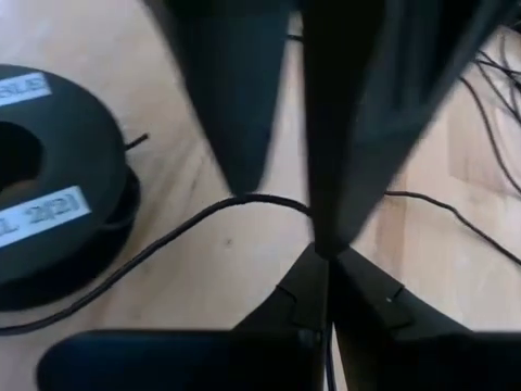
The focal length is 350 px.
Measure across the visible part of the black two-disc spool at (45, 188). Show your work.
Real size ≈ 7.4 cm
Edges: (45, 72), (45, 303)
Size in the image = 303 − 72 = 231 px
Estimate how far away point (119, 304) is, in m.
0.120
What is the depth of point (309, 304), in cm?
6.4
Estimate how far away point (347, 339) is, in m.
0.083
